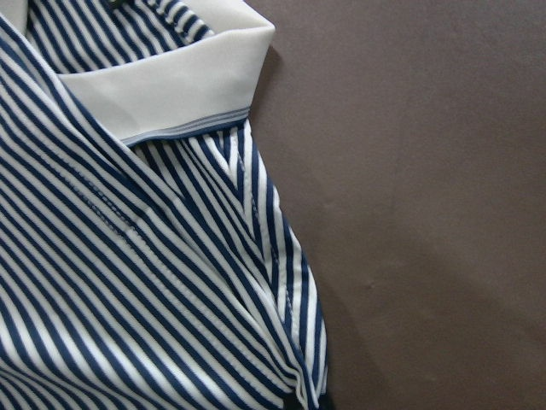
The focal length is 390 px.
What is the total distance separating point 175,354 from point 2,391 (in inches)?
3.06

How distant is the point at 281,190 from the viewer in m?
0.165

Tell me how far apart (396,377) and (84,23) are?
0.210 meters

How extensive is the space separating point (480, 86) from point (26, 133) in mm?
196

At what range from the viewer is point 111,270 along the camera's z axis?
16.5 centimetres

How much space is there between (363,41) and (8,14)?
0.170 meters

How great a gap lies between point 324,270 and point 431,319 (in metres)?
0.044

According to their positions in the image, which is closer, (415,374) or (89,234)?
(415,374)

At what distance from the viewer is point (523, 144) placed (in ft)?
0.507

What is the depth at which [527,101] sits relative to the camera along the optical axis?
0.515 ft

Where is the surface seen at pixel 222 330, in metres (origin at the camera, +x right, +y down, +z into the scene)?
(-0.020, 0.050, 0.155)

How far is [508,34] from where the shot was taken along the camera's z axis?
0.162m

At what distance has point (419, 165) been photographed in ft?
0.521

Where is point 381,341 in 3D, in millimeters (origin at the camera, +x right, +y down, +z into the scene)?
(41, 52, 150)

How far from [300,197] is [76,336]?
10.7 cm

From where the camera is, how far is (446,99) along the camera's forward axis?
0.162 metres

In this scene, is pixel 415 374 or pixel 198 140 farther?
pixel 198 140

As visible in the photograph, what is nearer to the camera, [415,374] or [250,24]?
[415,374]

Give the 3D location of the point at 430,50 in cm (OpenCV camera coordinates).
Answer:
(6.6, -6.4, 16.6)

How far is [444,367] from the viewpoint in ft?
0.479

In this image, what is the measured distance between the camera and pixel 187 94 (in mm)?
168
